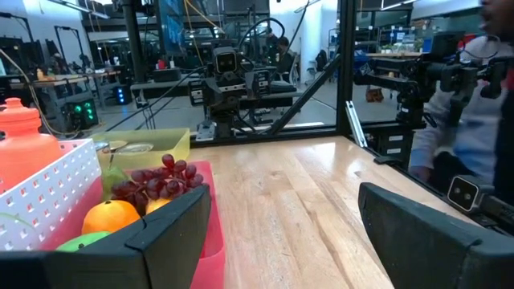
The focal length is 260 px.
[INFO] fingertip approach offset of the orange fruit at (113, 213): 7 inches
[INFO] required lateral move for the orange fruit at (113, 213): Left
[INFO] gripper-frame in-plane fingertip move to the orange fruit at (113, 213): Left: 8 inches, then down: 5 inches
